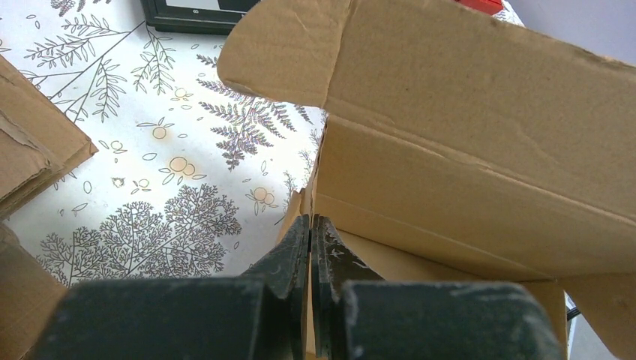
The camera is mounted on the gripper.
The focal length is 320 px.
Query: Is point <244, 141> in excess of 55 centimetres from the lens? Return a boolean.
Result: false
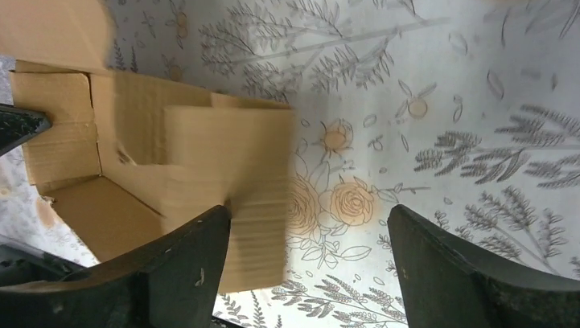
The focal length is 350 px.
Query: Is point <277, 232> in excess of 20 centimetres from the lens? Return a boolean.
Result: false
